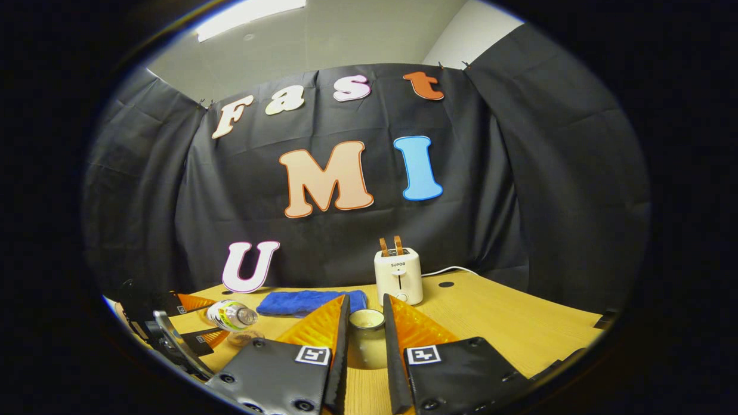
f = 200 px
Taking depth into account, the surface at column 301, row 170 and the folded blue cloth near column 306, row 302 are 0.575 meters apart.
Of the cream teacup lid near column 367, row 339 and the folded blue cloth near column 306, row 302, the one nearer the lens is the cream teacup lid.
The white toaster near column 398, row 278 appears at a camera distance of 0.455 meters.
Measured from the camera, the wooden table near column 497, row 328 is 0.245 meters away.
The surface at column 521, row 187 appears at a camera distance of 0.597 meters.
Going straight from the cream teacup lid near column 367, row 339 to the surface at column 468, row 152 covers 0.828 meters.
